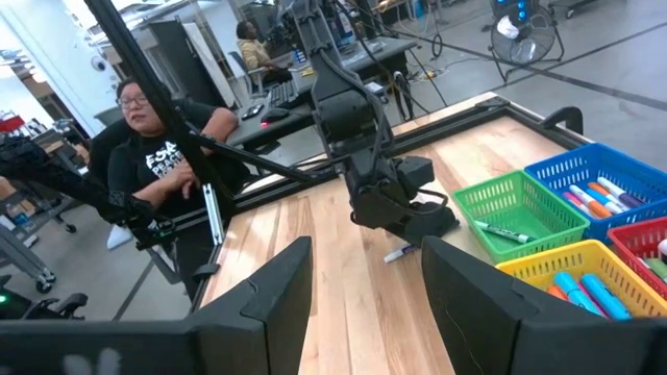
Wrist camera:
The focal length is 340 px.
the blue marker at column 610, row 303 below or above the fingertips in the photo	Below.
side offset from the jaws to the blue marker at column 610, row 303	Right: 26.0 cm.
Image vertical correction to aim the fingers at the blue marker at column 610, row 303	Down.
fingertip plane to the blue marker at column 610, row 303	17.2 cm.
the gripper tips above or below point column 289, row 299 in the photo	Above.
